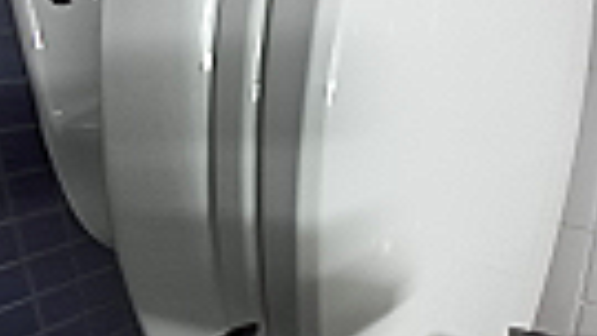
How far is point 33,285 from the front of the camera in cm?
48.5

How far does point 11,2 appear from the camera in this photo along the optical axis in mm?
439

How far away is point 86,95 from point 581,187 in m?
0.548

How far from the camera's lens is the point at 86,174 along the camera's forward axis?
44.7 cm

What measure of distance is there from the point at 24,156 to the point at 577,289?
63.0 cm

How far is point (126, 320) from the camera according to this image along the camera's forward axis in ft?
1.903

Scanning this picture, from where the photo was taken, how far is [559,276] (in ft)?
1.358

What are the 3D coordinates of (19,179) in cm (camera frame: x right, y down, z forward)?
(-32.4, 1.3, 46.3)

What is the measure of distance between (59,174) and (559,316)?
0.595 metres

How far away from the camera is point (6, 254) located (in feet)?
1.512

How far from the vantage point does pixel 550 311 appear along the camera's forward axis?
427mm

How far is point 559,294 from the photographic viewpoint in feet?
1.366

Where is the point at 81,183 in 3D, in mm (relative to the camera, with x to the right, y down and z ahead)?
(-250, 18, 459)

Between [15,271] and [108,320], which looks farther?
[108,320]

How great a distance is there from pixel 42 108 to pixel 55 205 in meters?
0.121

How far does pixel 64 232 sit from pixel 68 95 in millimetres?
175

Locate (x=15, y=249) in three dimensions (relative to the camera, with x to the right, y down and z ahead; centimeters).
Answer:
(-33.5, 9.7, 46.7)

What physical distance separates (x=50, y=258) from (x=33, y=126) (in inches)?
6.53

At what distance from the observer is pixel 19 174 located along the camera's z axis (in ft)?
1.518
